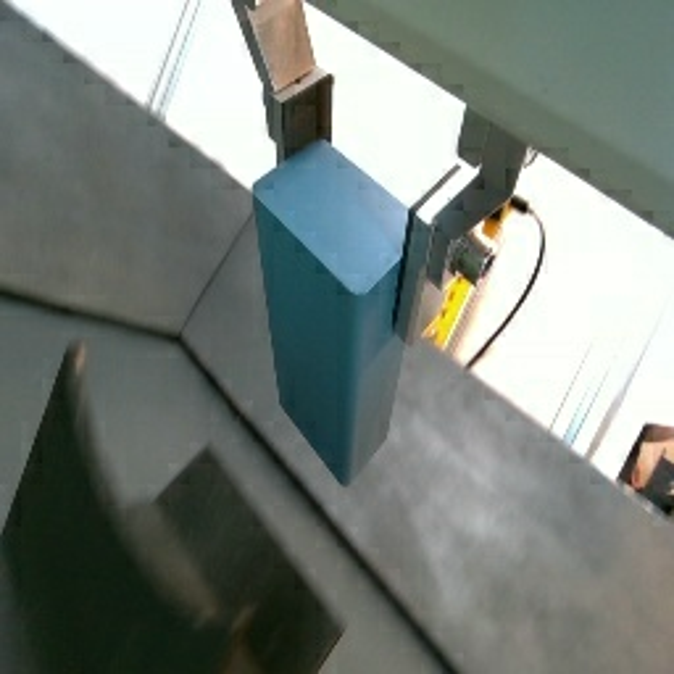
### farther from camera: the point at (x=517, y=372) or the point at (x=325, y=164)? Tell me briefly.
The point at (x=517, y=372) is further.

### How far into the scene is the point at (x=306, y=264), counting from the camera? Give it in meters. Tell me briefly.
Maybe 0.121 m.

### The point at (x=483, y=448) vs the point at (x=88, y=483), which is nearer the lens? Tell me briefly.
That would be the point at (x=88, y=483).

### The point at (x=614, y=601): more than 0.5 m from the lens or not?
No

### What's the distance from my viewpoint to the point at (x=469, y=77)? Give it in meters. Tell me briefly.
I'd say 0.070 m.

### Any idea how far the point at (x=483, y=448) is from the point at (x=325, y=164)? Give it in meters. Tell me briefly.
roughly 0.314 m

